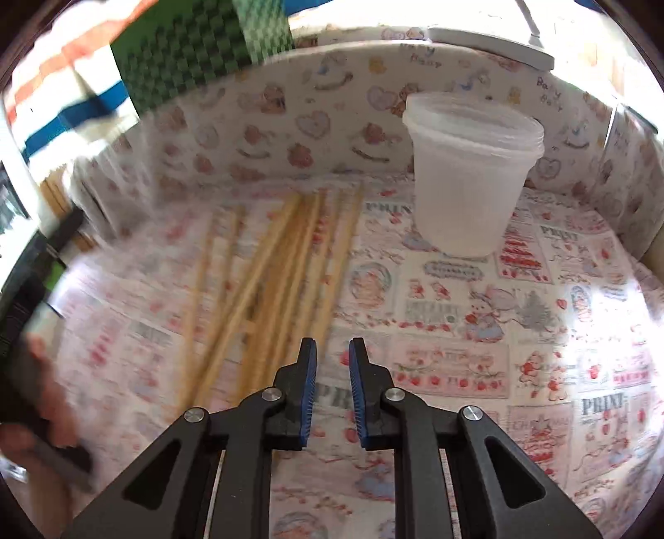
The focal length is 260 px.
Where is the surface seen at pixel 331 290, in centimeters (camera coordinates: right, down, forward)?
(0.0, 0.7, 17.3)

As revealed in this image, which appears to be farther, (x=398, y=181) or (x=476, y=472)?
(x=398, y=181)

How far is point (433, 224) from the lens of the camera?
0.17 meters

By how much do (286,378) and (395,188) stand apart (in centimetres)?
21.6

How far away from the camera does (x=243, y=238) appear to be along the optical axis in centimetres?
22.5

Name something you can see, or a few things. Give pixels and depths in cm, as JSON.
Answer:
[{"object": "chopsticks", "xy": [286, 265], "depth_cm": 19.0}, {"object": "cup", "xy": [468, 187], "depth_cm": 12.7}]

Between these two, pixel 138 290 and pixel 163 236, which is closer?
pixel 138 290

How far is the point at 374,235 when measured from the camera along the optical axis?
0.659ft

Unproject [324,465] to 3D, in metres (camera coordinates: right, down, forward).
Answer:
(-0.004, 0.094, 0.104)

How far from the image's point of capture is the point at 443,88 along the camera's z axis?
164 millimetres

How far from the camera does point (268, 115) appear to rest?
0.22m

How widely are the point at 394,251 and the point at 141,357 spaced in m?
0.22

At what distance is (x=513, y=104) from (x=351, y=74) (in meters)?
0.16

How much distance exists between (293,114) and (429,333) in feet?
0.77

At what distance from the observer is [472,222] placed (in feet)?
0.48

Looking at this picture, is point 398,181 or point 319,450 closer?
point 319,450

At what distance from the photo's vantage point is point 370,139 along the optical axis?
0.749 ft

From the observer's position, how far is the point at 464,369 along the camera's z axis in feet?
0.41
